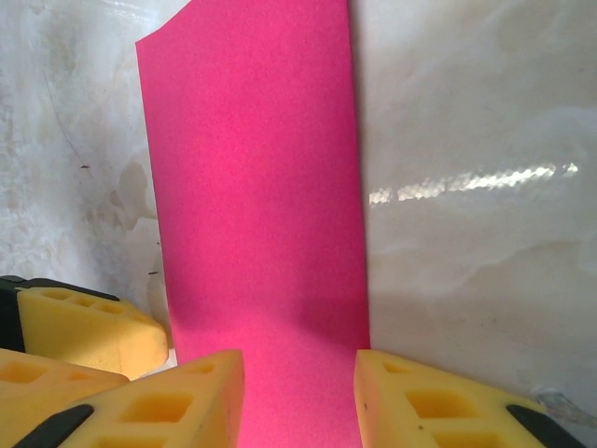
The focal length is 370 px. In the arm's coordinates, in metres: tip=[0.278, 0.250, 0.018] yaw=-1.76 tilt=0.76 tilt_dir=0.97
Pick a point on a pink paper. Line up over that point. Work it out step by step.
Pink paper: at (247, 79)
Going straight down, the gripper lands at: (322, 353)
Offset right in the picture ≈ -0.024 m
Offset up in the picture ≈ 0.074 m
Picture right, in the arm's axes = (cos(yaw), sin(yaw)) = (cos(-1.76), sin(-1.76)) = (-0.188, -0.982)
Picture up, in the arm's axes = (-sin(yaw), cos(yaw)) = (0.982, -0.188)
Move = offset right * picture right + offset up * picture up = -0.024 * (-0.188, -0.982) + 0.074 * (0.982, -0.188) = (0.077, 0.010) m
New position = tip + move = (0.278, 0.250) + (0.077, 0.010) = (0.355, 0.260) m
Length of the move = sqrt(0.077^2 + 0.010^2) = 0.078 m
Lined up already (within 0.02 m)? 0.078 >= 0.02, so no
